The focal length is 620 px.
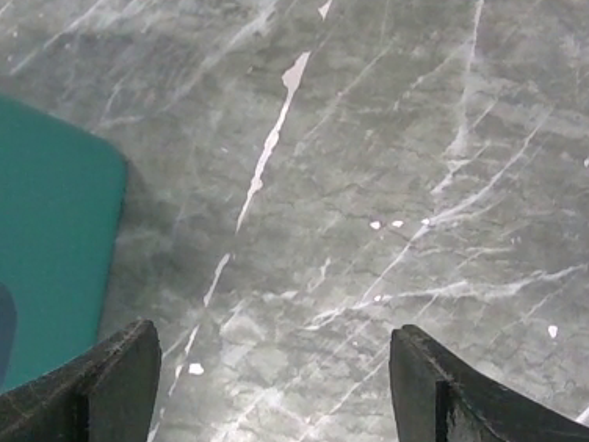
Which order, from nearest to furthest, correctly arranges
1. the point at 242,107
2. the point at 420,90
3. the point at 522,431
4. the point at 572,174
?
1. the point at 522,431
2. the point at 572,174
3. the point at 420,90
4. the point at 242,107

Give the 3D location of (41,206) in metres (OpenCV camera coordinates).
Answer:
(-0.118, -0.007, 0.288)

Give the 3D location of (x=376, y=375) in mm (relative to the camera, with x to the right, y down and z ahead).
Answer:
(39, 74, 289)

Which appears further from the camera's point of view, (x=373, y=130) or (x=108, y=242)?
(x=108, y=242)

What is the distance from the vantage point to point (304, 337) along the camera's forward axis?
0.30 m

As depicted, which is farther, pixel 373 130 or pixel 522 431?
pixel 373 130

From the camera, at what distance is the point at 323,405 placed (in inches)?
11.66

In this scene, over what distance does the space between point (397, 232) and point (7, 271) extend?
180 millimetres

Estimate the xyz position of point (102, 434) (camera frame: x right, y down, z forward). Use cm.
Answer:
(-3.3, 3.6, 10.2)

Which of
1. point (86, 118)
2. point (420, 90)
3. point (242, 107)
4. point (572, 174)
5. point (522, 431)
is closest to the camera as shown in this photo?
point (522, 431)

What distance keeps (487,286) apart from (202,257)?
0.15 meters

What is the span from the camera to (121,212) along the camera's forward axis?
35.4 cm

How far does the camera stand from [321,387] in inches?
11.73

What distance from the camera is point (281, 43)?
13.13 inches

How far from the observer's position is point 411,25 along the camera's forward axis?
1.014 feet

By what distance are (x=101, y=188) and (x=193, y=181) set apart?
4.9cm

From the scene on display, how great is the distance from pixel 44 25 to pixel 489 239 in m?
0.30

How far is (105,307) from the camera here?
0.35 metres

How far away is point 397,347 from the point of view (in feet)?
0.42

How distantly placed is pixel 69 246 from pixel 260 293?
0.10 m

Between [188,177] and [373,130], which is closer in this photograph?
[373,130]

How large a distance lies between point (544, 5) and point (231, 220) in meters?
0.18

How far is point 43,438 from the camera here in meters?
0.08
